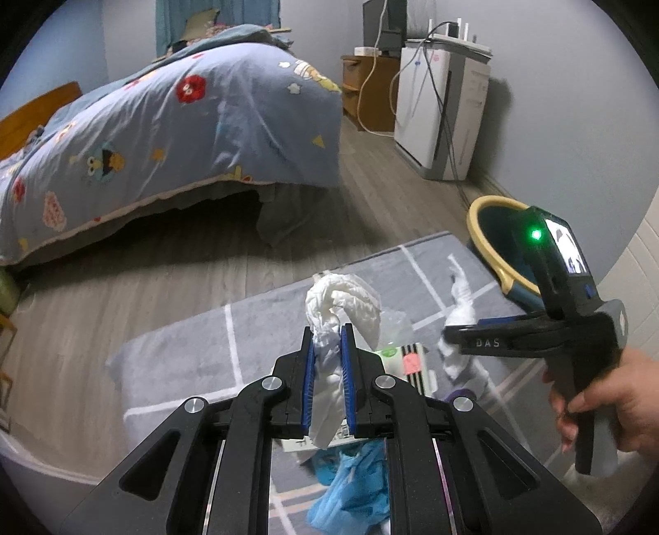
Prompt: How far is it from the spot at [139, 392] over to the spot at [247, 68]? (Unit: cm)
Response: about 62 cm

Prompt: Depth estimate for the spot at [139, 392], please. (Unit: cm)
Response: about 20 cm

Prompt: Which is at less depth: the spot at [366, 303] or the spot at [184, 277]?
Response: the spot at [366, 303]

Prompt: how far away is the spot at [247, 68] from the camera in this shot
(Unit: cm)
Response: about 41 cm

Prompt: depth of the spot at [323, 456]
(Unit: cm)
Response: about 17 cm

Prompt: What's the camera depth reading for the spot at [374, 340]? (Unit: cm)
Response: about 12 cm

Prompt: Depth of the spot at [496, 452] from the viewer? (Unit: cm)
Response: about 4 cm

Prompt: How far is the spot at [366, 303] located from the spot at [184, 277]? (Unit: cm)
Response: about 64 cm

